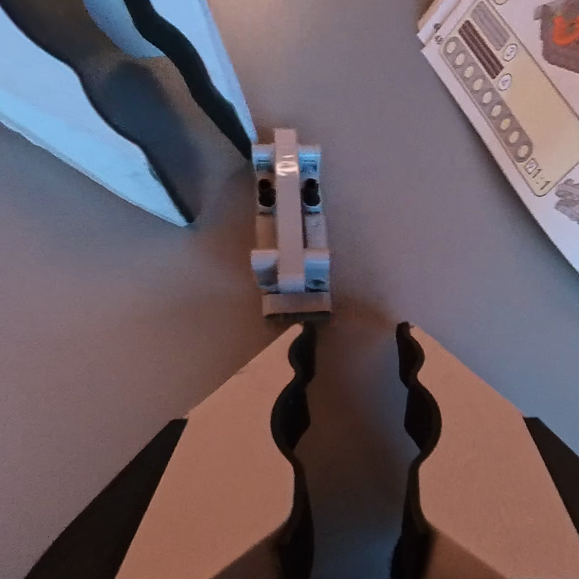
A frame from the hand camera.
What's the camera depth reading for point (375, 542)? [millimetres]
123 mm
Depth check: is point (534, 272) in front of point (256, 478) from the camera's point of view?
no
the camera and point (271, 154) more than 400 mm apart?
no
